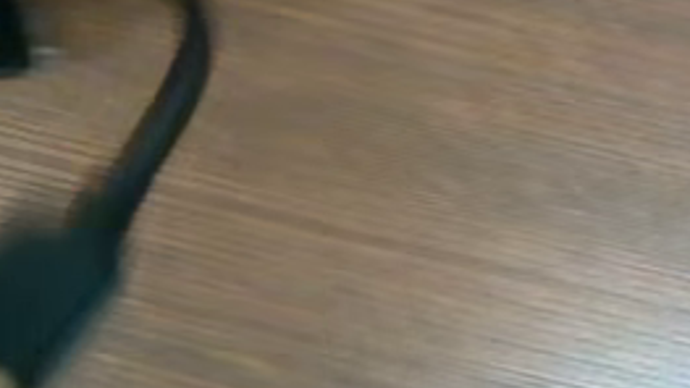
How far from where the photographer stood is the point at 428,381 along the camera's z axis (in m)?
0.20

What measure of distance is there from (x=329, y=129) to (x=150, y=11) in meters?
0.05

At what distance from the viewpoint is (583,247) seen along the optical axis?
19.3 centimetres

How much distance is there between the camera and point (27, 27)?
7.53 inches

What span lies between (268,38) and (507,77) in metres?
0.05

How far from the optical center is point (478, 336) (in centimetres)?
19.7

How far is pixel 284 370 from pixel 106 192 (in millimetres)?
59

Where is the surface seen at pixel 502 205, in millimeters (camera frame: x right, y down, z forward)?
(35, 3, 193)

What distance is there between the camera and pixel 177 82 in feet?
0.63

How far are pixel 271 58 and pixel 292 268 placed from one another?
0.05 metres

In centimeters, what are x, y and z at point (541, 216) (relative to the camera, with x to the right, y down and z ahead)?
(4.4, 0.5, 19.3)

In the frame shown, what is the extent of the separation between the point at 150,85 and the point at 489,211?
8.1 cm

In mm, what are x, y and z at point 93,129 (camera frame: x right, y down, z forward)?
(-58, -15, 193)

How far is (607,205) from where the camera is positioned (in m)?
0.19

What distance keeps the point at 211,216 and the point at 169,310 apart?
0.03 metres

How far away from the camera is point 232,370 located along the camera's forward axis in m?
0.20

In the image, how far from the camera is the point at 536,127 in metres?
0.19

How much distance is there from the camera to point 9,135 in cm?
19.4
